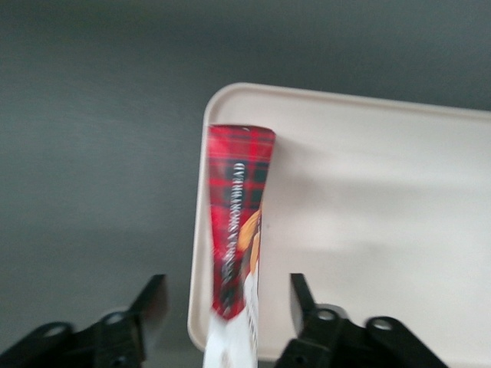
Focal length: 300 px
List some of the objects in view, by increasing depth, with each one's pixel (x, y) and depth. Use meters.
1. red plaid snack packet: [239, 156]; 0.173 m
2. white plastic tray: [383, 207]; 0.291 m

